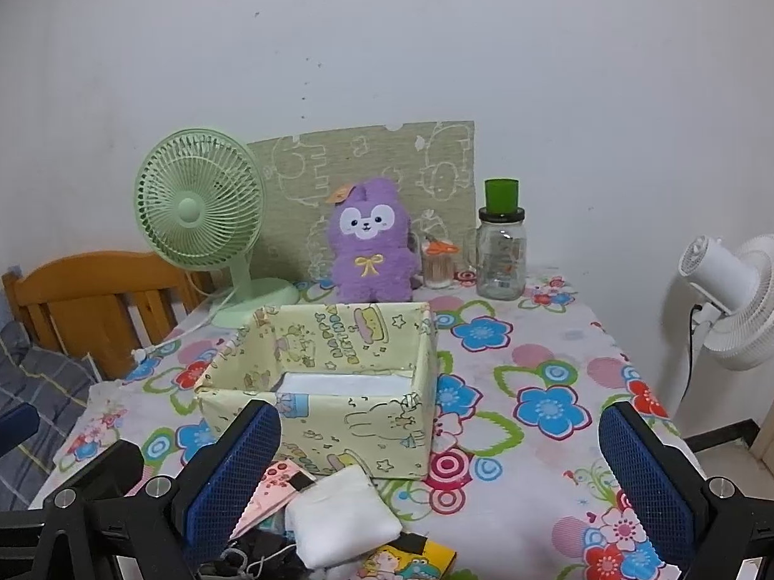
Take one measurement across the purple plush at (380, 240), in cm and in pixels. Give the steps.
Real size ≈ 13.3 cm
Opposite edges: (329, 245), (409, 238)
Apparent size = √((409 − 329)² + (245 − 238)²) = 80 px
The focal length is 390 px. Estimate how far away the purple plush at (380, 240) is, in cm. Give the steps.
Depth = focal length × real size ÷ apparent size = 390 × 13.3 ÷ 80 = 64.8 cm
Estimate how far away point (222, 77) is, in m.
0.56
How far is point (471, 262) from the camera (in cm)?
70.6
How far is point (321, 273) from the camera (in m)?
0.73
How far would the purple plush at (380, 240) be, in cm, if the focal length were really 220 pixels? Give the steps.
Depth = focal length × real size ÷ apparent size = 220 × 13.3 ÷ 80 = 36.6 cm
